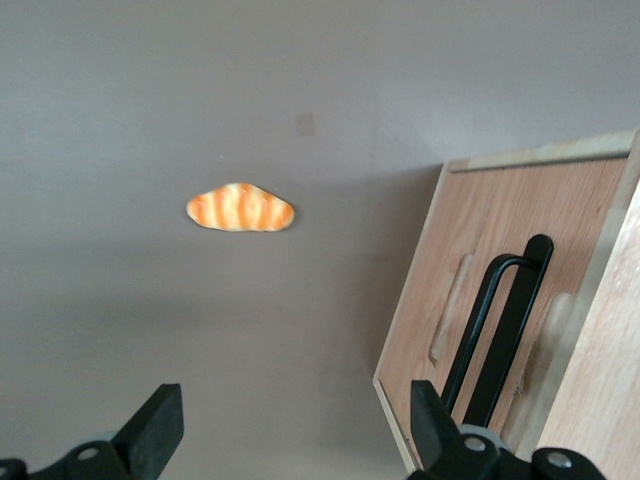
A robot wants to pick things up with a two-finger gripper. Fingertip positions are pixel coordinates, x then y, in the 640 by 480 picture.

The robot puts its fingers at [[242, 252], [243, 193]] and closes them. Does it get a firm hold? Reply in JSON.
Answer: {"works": false, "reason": "finger_hits_object"}

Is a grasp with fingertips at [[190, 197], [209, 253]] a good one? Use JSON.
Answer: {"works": false, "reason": "off_balance"}

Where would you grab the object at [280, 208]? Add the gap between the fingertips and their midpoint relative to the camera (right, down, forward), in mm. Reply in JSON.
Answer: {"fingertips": [[241, 176], [242, 236]], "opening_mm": 80, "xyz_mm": [-108, -52, 520]}

